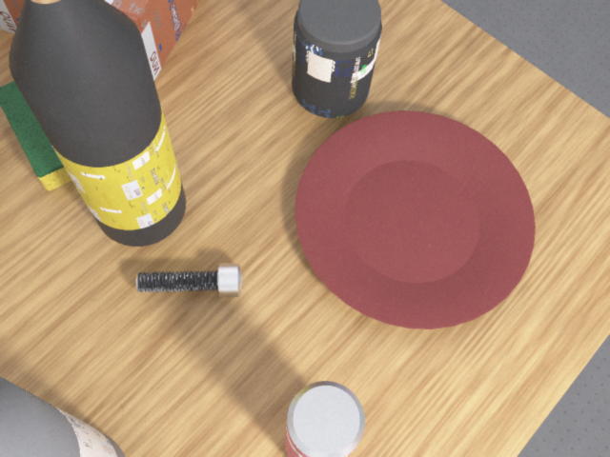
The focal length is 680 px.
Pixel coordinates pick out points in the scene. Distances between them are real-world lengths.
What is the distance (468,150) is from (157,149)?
0.32m

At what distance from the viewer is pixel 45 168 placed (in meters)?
0.64

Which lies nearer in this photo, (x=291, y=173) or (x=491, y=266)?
(x=491, y=266)

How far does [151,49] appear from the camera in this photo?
688mm

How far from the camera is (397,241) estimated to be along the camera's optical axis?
655mm

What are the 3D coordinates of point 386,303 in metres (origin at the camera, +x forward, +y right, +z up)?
(0.619, 0.074, -0.068)

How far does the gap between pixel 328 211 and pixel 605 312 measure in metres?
0.28

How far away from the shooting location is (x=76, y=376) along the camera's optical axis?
1.954 feet

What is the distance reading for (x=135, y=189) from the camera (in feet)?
1.80

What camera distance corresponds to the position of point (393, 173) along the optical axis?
685 mm

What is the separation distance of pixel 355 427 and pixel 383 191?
0.28 meters

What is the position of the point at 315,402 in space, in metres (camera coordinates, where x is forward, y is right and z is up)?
(0.463, 0.007, -0.118)

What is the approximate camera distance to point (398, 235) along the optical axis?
2.157ft

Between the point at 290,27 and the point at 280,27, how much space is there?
0.01 meters

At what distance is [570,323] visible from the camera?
63.2cm

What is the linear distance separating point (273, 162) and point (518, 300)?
0.27m

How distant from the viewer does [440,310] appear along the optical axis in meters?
0.62

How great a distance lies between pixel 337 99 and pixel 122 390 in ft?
1.12

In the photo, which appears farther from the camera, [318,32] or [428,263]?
[428,263]

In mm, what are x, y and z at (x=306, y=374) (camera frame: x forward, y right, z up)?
(604, 1, -130)
